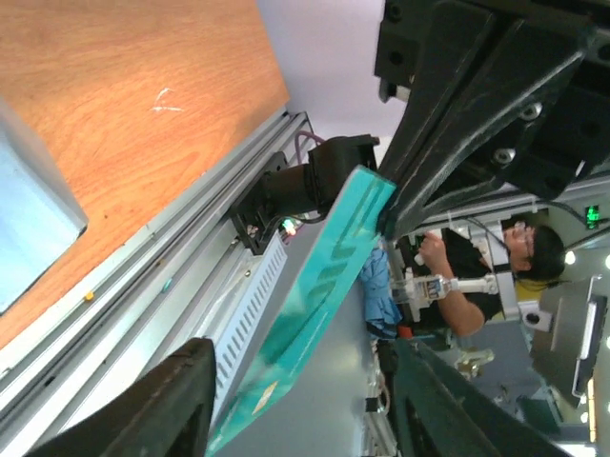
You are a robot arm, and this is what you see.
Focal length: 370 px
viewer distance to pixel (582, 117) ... 14 centimeters.
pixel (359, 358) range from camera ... 74 centimeters.
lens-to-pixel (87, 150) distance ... 25 centimeters.
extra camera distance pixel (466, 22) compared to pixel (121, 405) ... 6 centimeters.
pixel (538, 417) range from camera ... 284 centimeters.
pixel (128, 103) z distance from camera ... 30 centimeters.
